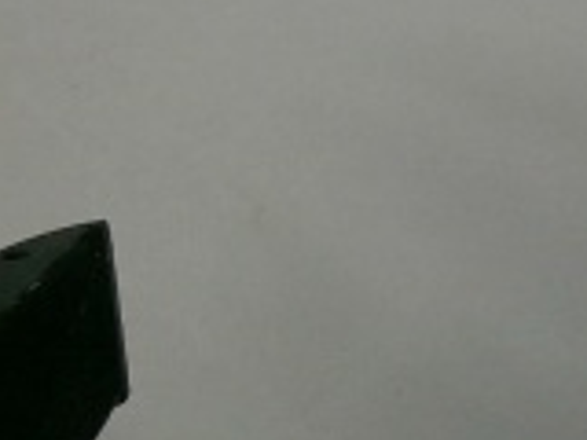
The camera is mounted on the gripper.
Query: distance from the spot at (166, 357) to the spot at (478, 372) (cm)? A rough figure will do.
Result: 5 centimetres
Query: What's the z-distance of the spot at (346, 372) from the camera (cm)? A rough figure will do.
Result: 14 centimetres
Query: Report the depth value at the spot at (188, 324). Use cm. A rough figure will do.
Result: 15 centimetres
